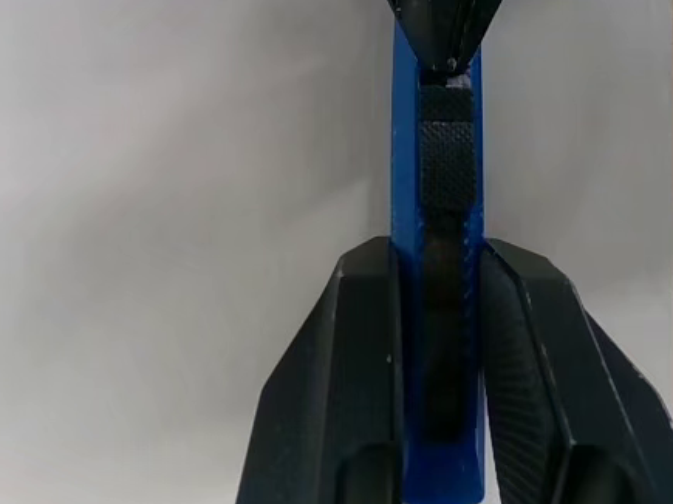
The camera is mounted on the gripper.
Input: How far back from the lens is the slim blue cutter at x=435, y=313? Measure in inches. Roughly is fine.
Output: 4 in from the camera.
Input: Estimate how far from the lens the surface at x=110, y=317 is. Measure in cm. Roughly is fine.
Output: 11 cm or so.
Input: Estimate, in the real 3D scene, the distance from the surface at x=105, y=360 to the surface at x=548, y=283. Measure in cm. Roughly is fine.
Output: Somewhere around 7 cm.
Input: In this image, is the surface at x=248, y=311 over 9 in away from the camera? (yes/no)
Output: No.
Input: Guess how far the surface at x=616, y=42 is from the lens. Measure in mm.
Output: I'd estimate 114 mm.
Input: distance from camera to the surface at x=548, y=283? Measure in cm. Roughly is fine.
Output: Looks like 8 cm.
